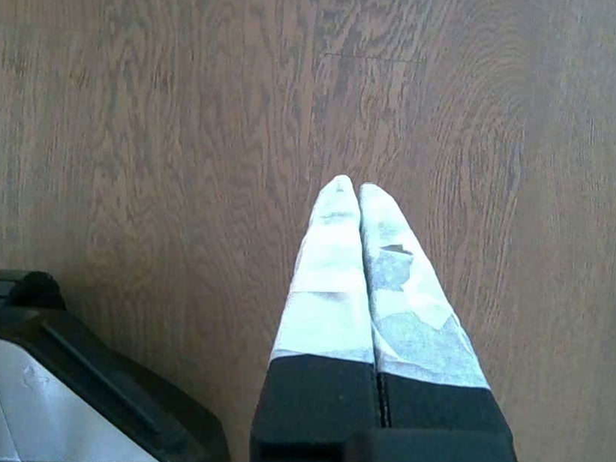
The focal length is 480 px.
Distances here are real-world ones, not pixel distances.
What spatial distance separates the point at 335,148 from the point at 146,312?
0.999 feet

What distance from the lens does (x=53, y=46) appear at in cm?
56.5

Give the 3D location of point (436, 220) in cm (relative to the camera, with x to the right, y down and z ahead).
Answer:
(15.5, -1.3, 58.5)

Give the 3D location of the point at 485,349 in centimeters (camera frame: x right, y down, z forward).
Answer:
(22.1, 14.8, 60.2)

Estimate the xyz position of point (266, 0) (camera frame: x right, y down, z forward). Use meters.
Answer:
(-0.048, -0.268, 0.557)

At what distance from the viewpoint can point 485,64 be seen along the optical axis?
565mm

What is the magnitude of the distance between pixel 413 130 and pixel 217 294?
307 millimetres

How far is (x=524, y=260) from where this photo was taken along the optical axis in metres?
0.591

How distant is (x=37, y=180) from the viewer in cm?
58.1

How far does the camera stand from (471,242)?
589 millimetres

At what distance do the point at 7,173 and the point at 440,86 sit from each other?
528 millimetres

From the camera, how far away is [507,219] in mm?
585

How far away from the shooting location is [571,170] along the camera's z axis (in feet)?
1.899

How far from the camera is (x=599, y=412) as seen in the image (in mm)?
614

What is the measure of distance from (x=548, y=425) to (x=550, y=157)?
13.34 inches

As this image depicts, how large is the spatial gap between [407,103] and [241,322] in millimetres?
330

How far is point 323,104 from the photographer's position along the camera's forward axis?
0.570 m

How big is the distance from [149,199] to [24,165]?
6.14 inches
